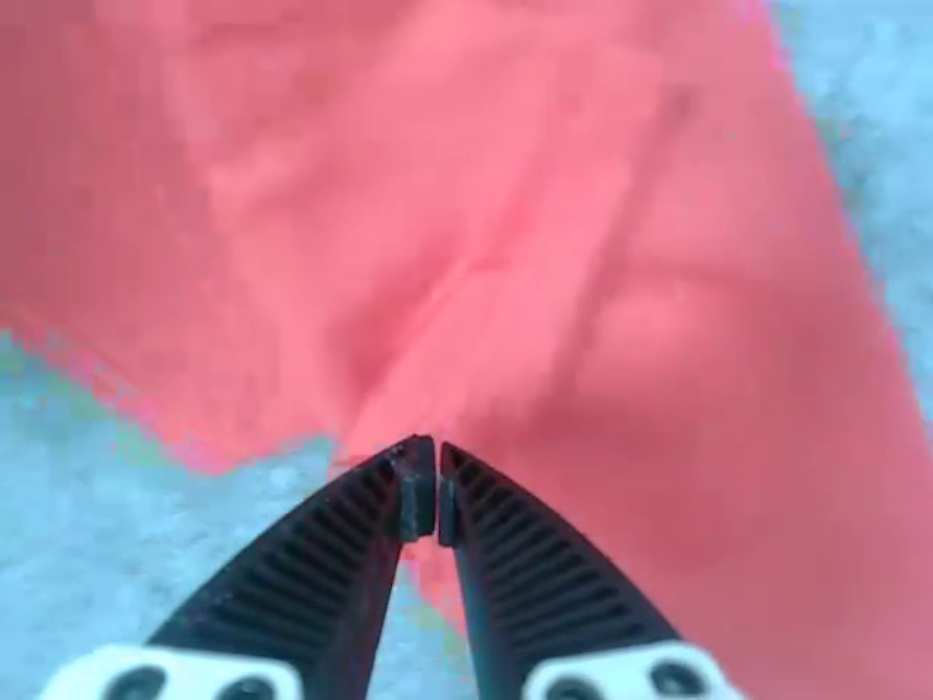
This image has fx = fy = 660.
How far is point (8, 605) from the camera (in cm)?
19.6
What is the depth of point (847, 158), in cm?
15.8
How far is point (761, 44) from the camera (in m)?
0.15
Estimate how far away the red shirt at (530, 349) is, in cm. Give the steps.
True size ≈ 22.4 cm
Edges: (37, 349), (897, 349)
Size in the image = 897 - 37 = 860 px
Depth = focal length · true size / size in the image = 660 · 22.4 / 860 = 17.2 cm
